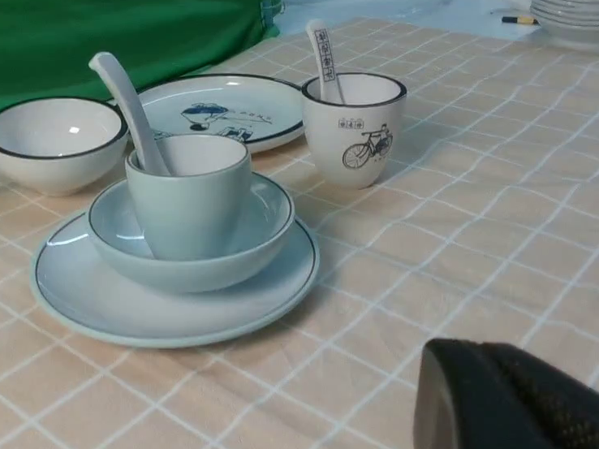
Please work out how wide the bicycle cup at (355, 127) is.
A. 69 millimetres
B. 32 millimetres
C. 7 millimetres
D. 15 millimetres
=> A.
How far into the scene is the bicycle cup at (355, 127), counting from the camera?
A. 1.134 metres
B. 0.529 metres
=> B.
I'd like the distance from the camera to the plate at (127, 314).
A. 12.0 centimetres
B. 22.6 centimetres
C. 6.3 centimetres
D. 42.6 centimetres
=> D.
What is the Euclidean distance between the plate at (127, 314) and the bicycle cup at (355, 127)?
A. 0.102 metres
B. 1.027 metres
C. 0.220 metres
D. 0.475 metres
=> C.
